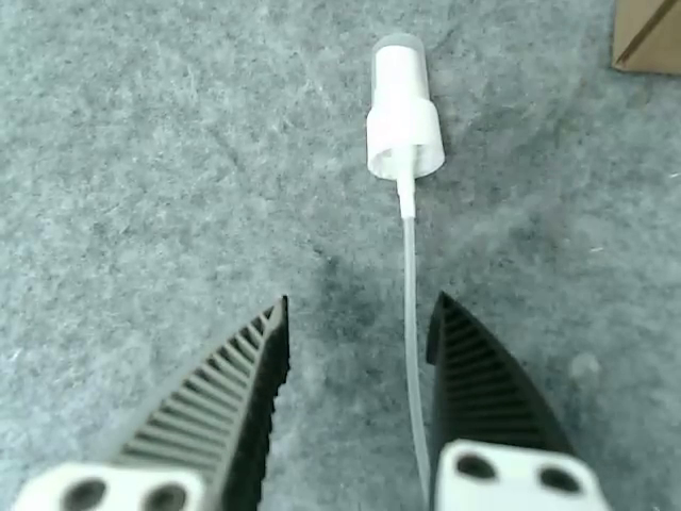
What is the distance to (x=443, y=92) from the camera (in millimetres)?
164

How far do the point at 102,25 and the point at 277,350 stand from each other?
0.151 meters

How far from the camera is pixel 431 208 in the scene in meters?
0.157

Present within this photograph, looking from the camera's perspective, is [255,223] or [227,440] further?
[255,223]

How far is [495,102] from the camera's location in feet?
0.527

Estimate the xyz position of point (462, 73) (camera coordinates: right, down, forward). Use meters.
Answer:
(0.041, -0.063, 0.164)

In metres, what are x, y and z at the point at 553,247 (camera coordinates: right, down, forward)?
(0.066, -0.004, 0.150)

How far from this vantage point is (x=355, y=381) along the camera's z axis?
15.0 cm

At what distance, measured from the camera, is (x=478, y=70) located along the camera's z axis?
164 mm

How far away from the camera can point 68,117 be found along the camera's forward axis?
0.586 feet

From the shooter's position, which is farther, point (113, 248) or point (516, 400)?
point (113, 248)

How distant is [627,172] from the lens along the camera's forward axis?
15.1cm

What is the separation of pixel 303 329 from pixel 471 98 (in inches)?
3.75

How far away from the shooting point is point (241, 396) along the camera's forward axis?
9.6cm

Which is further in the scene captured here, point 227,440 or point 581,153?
point 581,153

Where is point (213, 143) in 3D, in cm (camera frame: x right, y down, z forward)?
(-4.5, -4.1, 16.9)

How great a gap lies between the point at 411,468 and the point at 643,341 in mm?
78

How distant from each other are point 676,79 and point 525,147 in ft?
0.172

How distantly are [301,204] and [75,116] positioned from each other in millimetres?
93

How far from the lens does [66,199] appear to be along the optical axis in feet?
0.567

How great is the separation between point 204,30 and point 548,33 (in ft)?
0.400
